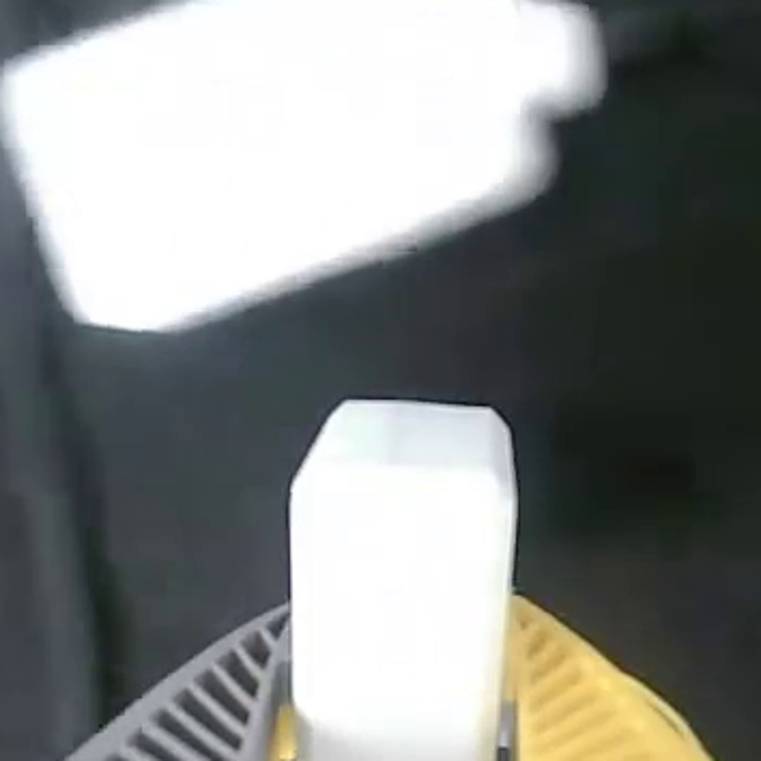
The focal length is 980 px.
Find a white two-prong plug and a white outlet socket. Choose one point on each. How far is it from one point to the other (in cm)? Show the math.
White two-prong plug: at (400, 665), depth: about 10.3 cm
White outlet socket: at (291, 151), depth: about 10.6 cm
Gap in the image plane: about 5.6 cm
Depth gap = 10.6 - 10.3 = 0.3 cm
Distance = sqrt(gap in the image plane^2 + depth gap^2) = sqrt(5.6^2 + 0.3^2) = 5.6 cm
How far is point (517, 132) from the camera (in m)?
0.11
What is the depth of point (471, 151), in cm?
10.6
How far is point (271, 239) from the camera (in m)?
0.11
